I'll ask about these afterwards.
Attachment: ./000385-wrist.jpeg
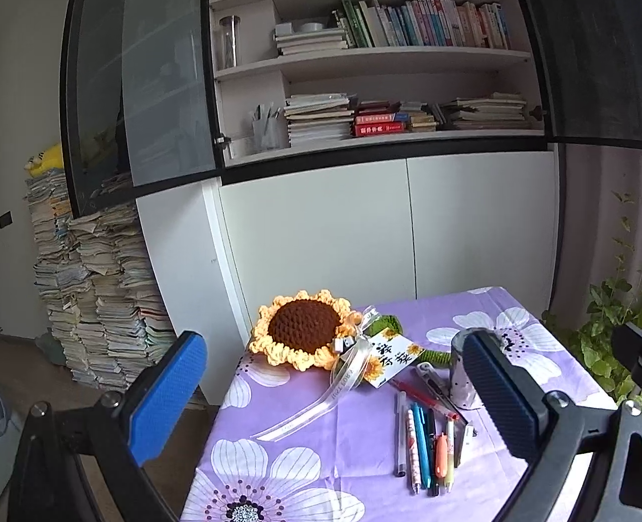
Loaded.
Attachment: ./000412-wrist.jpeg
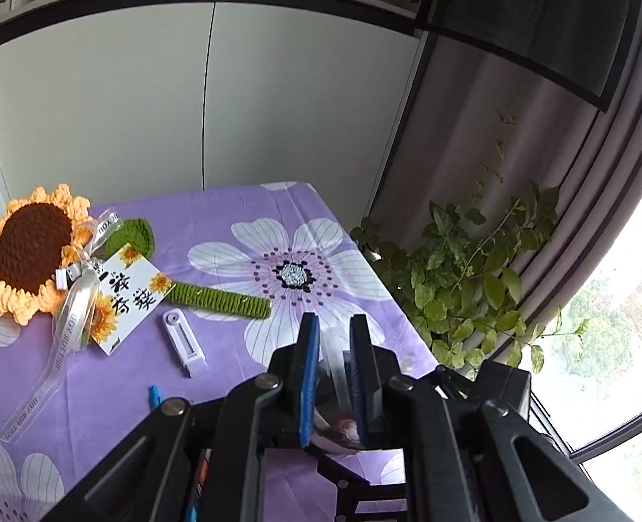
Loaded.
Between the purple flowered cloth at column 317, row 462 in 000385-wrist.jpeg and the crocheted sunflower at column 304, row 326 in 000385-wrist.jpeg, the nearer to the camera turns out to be the purple flowered cloth.
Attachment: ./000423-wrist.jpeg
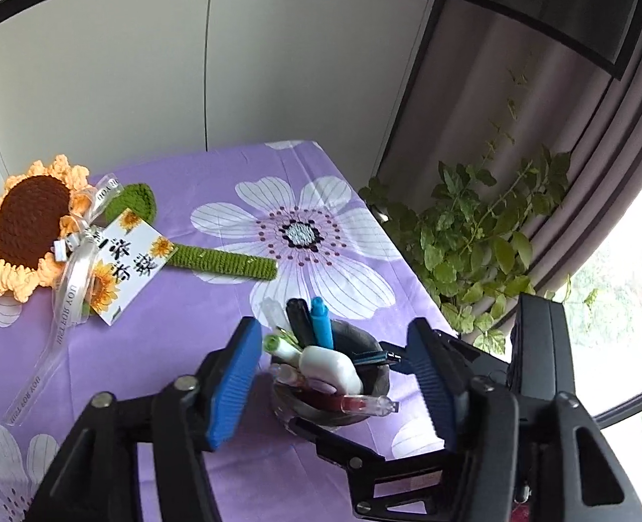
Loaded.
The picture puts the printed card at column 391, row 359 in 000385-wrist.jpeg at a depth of 46 cm.
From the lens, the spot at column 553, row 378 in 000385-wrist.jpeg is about 35 cm away.
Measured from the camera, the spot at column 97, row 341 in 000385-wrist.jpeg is 107 cm away.
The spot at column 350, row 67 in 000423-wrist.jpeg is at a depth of 64 cm.
